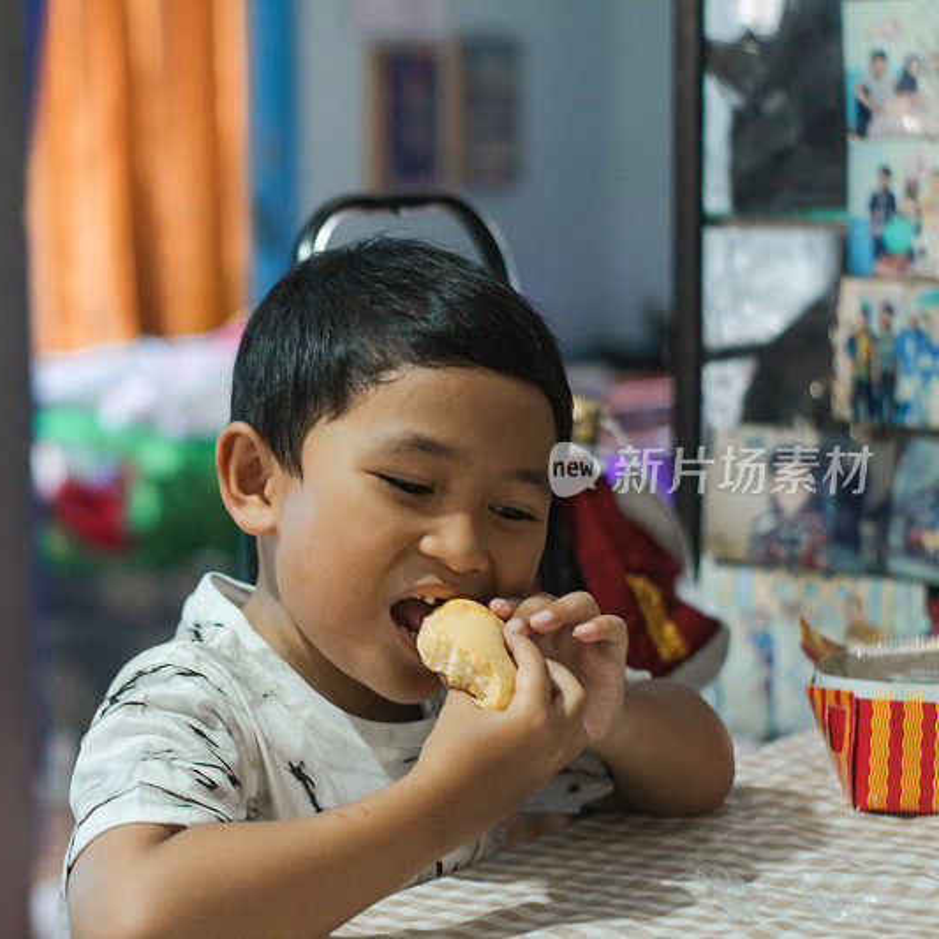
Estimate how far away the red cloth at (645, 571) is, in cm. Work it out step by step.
Edge pixels: (600, 478), (698, 690)
Physical size ~ 13.0 cm
Size in the image = sqrt((698 - 600)**2 + (690 - 478)**2) = 234 px
Focal length ~ 3510 px
Depth = focal length * physical size / size in the image = 3510 * 13.0 / 234 = 195.0 cm
